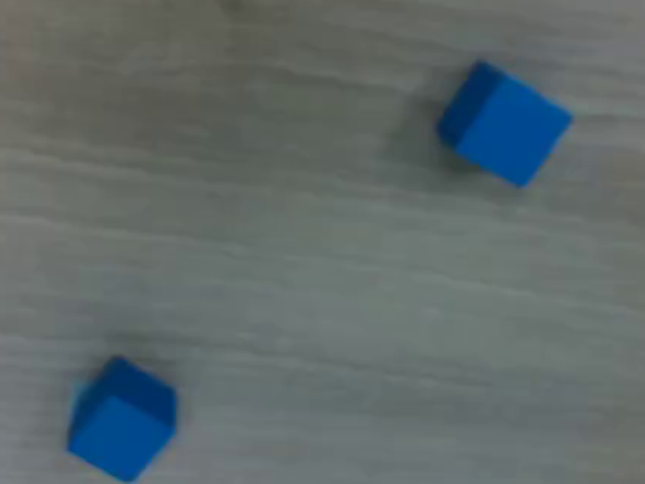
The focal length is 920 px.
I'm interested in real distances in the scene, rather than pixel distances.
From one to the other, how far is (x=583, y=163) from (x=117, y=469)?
0.178 m

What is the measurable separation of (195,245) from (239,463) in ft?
0.282

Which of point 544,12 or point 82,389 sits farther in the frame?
point 82,389

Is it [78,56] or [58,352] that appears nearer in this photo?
[78,56]

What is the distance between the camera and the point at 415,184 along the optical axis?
0.298 metres

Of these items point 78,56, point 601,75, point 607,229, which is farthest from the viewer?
point 607,229

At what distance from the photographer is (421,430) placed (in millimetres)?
334

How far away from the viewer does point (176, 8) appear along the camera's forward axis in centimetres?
26.9

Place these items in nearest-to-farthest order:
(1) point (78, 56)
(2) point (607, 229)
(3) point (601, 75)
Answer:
1. (1) point (78, 56)
2. (3) point (601, 75)
3. (2) point (607, 229)

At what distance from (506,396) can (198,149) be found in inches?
5.58

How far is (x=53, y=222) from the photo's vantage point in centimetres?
28.8

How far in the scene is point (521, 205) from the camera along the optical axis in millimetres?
305

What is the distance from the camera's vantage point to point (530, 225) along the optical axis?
12.14 inches

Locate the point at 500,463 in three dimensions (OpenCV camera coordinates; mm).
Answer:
(65, 82, 344)

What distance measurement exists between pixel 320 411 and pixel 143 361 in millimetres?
65

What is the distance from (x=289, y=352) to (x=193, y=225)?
5.7cm

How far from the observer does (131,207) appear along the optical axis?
0.289 m

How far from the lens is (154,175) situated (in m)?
0.286

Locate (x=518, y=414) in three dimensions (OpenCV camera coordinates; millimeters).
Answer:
(70, 62, 337)

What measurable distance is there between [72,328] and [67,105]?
2.93 inches

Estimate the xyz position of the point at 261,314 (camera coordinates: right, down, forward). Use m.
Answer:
(-0.020, 0.024, 0.309)

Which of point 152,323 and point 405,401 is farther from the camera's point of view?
point 405,401

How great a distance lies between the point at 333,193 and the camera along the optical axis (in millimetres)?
296
